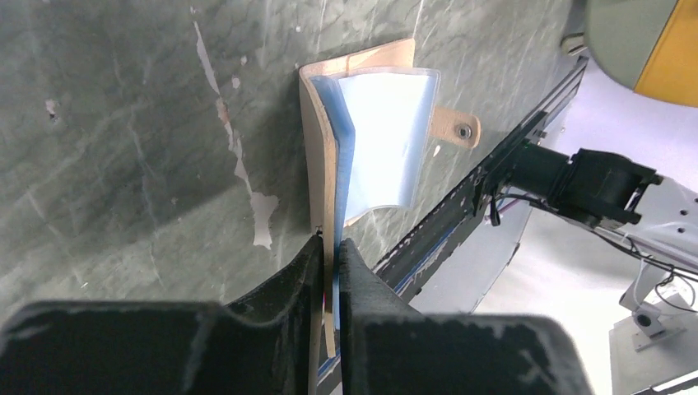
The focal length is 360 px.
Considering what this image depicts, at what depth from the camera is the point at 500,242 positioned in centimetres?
74.0

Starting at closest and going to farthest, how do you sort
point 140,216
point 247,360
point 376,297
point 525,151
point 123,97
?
point 247,360 < point 376,297 < point 123,97 < point 140,216 < point 525,151

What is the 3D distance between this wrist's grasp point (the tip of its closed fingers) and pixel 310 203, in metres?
0.056

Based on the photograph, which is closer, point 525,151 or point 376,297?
point 376,297

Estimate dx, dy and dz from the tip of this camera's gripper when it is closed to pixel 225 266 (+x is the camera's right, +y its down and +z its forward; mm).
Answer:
(-55, 15, 26)

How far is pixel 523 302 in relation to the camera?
3.743ft

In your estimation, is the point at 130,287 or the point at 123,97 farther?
the point at 130,287

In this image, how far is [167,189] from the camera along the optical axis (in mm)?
135

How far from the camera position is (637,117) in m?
0.605

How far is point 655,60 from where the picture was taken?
14.95 inches

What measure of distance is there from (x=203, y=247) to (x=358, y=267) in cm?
8.7

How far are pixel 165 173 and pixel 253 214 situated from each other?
0.051 metres

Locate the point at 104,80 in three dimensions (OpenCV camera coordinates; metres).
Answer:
(-0.073, -0.036, 0.105)

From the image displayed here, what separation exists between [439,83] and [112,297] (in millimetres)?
232

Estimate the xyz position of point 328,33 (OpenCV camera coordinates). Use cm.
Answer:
(-0.9, -7.6, 16.1)

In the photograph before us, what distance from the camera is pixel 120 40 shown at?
0.104m

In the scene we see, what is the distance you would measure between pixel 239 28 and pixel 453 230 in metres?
0.354

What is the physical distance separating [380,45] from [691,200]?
1.251ft

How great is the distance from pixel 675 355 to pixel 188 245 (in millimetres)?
859

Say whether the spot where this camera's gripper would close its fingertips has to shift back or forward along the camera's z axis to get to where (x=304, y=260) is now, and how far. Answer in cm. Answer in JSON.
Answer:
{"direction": "back", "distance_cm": 3.7}

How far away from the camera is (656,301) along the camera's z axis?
0.755 metres

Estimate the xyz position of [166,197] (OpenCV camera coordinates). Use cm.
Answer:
(-7.0, -0.1, 13.6)

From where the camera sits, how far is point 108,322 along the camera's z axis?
33 mm

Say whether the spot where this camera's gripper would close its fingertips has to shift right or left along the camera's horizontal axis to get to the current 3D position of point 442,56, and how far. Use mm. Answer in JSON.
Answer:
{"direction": "right", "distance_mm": 71}

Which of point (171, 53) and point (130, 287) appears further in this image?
point (130, 287)

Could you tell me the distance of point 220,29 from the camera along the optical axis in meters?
0.124

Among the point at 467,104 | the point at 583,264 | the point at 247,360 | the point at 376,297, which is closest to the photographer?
the point at 247,360
